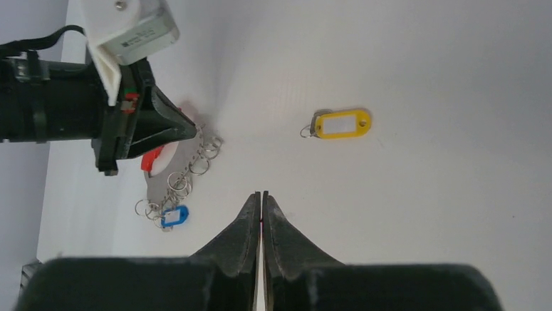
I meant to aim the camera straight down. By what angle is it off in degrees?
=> 34 degrees
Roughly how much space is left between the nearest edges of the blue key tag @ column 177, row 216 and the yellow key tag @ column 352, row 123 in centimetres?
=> 19.1 cm
